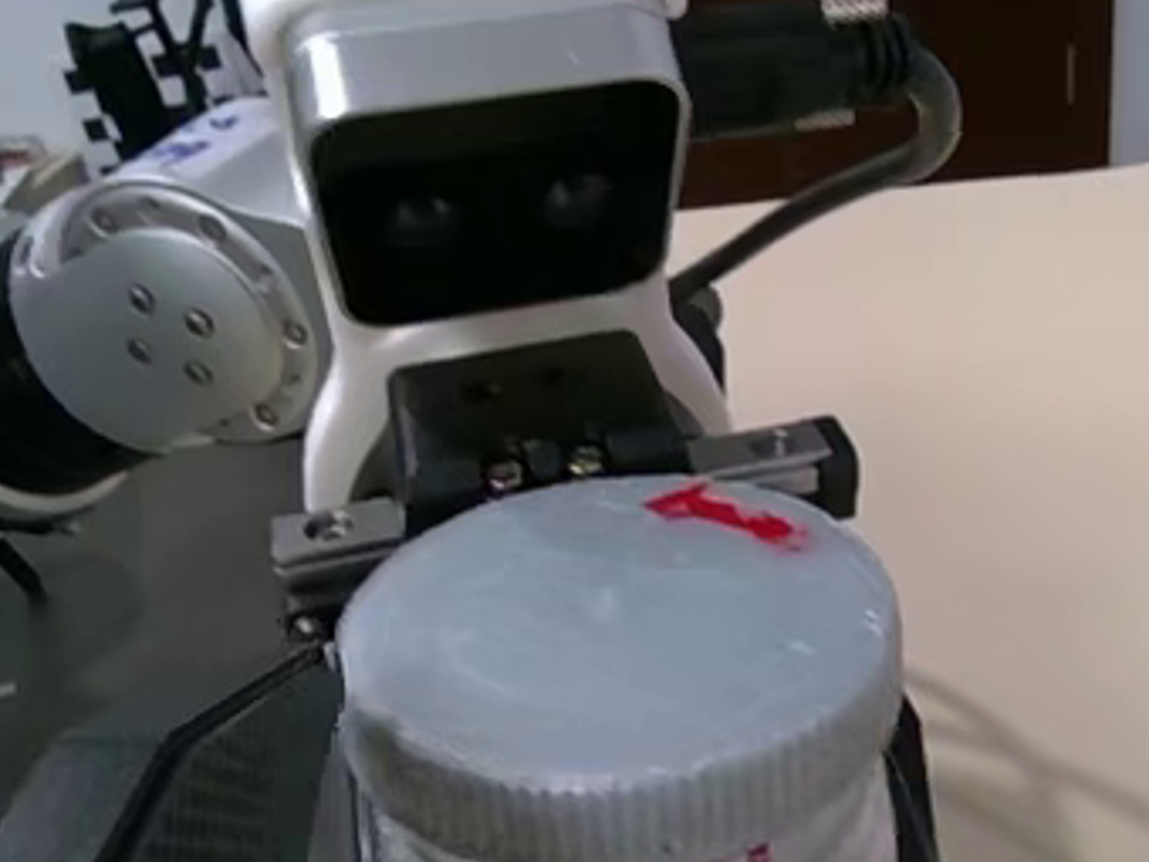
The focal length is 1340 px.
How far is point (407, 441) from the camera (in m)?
0.163
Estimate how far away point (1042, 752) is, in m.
0.321
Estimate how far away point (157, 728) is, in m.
0.076
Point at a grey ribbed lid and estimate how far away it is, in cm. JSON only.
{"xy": [613, 681], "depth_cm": 10.2}
